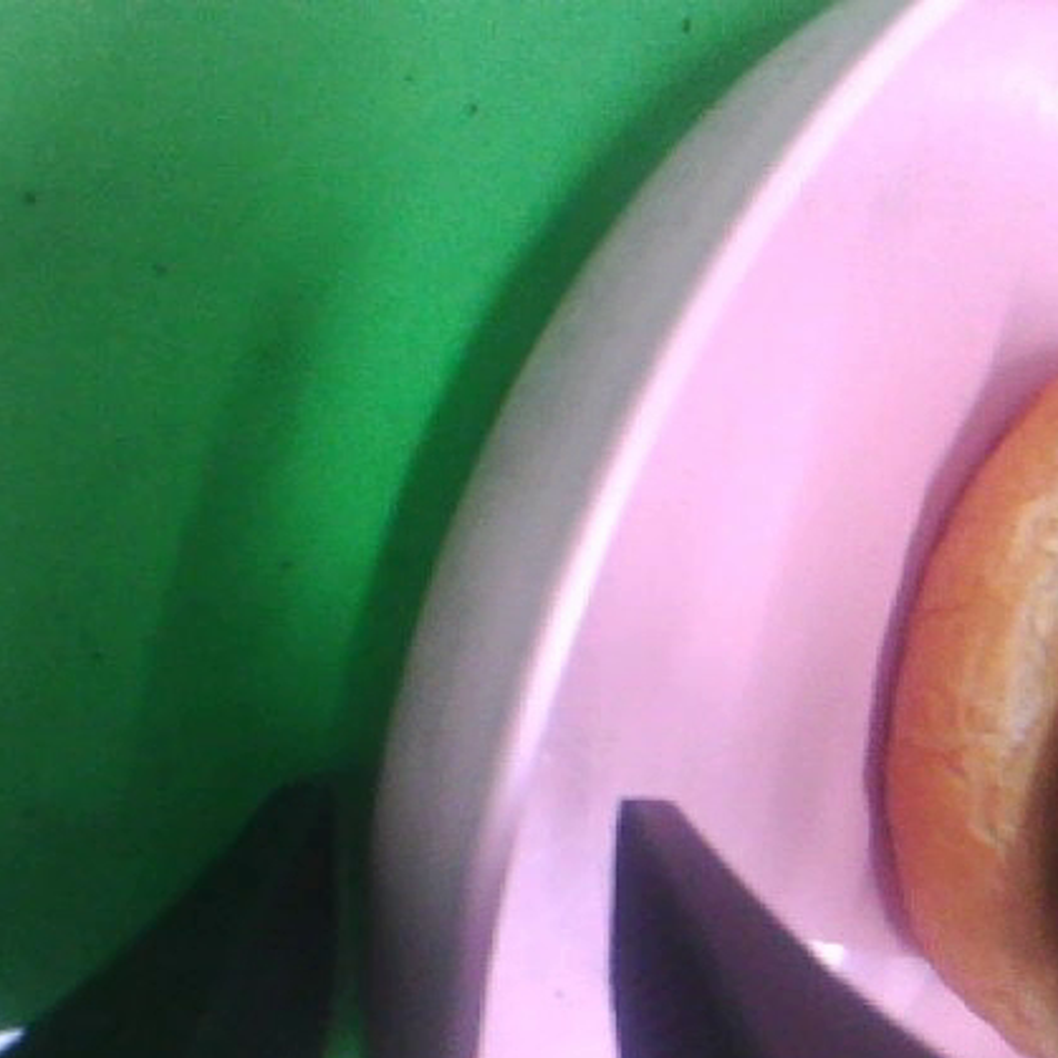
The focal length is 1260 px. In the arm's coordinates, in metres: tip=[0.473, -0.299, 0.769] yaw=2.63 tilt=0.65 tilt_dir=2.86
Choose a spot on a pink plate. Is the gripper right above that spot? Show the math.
Pink plate: at (733, 506)
Spot straight below the gripper: (482, 887)
Offset right in the image: about 0.036 m
Offset up in the image: about 0.033 m
Image right, in the arm's axes = (cos(yaw), sin(yaw)) = (cos(2.63), sin(2.63)) = (-0.872, 0.490)
Image up, in the arm's axes = (-sin(yaw), cos(yaw)) = (-0.490, -0.872)
Move = offset right * image right + offset up * image up = 0.036 * (-0.872, 0.490) + 0.033 * (-0.490, -0.872) = (-0.048, -0.011) m
Goal = tip + move = (0.473, -0.299) + (-0.048, -0.011) = (0.425, -0.310) m
Distance to move = sqrt((-0.048)^2 + (-0.011)^2) = 0.049 m
Lined up (within 0.02 m)? 0.049 >= 0.02, so no
